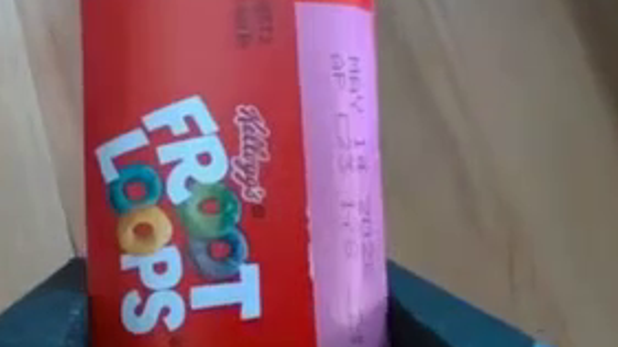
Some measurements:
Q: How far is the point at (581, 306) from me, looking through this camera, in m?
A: 0.222 m
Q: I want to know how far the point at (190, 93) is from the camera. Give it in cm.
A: 8.9 cm
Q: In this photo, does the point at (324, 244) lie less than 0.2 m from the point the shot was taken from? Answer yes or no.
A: yes
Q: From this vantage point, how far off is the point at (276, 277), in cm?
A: 8.7 cm
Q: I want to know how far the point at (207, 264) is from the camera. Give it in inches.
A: 3.4 in
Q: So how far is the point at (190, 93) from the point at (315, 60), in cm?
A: 1.6 cm
